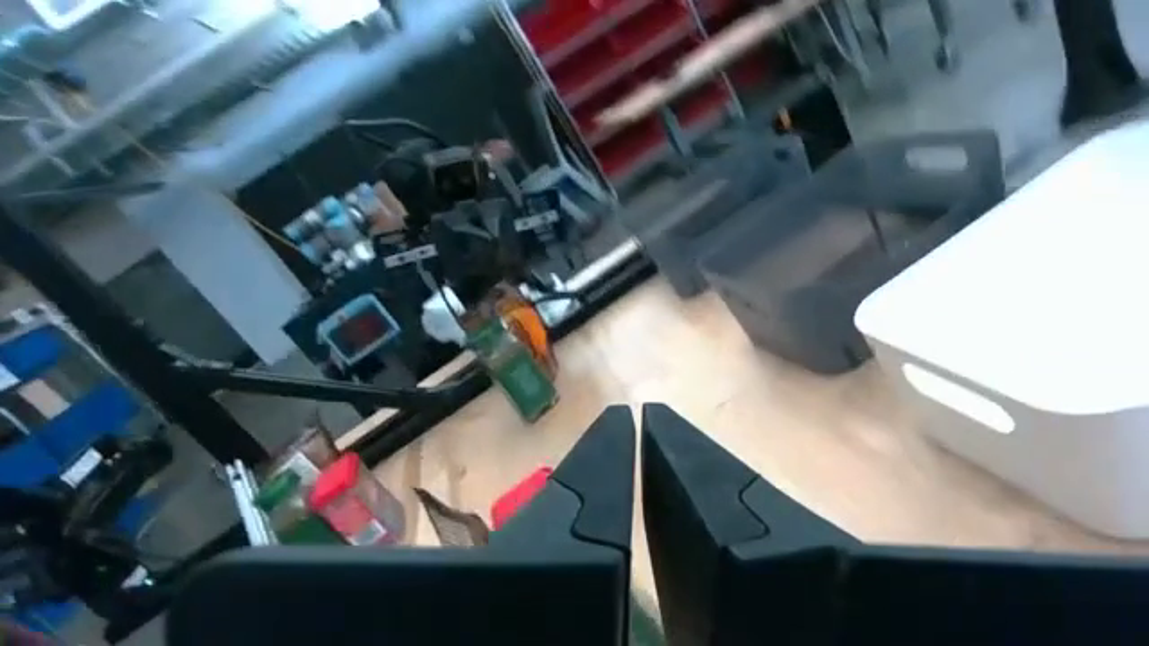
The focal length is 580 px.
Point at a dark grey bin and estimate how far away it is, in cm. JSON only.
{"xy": [760, 164], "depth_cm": 69.4}
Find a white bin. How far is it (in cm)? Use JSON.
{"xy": [1002, 329], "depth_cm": 33.5}
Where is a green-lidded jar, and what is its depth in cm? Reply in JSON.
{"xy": [300, 528], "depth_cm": 53.3}
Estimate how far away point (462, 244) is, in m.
0.52
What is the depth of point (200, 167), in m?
3.47
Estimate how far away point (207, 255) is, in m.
3.63
